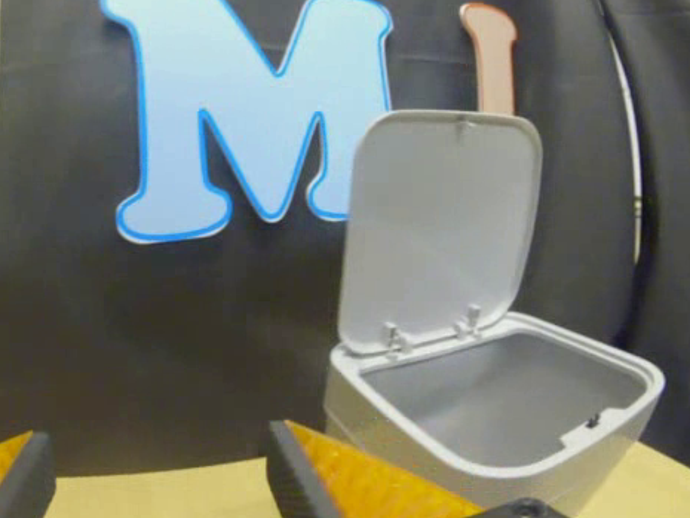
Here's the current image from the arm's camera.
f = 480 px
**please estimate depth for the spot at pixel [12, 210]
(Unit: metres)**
0.415 metres

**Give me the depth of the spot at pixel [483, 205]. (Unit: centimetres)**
41.4 centimetres

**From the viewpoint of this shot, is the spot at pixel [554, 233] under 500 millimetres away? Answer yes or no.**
no

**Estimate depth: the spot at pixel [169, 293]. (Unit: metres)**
0.516 metres

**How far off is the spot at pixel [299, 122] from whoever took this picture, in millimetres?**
571 millimetres

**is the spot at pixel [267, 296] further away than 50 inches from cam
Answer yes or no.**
no

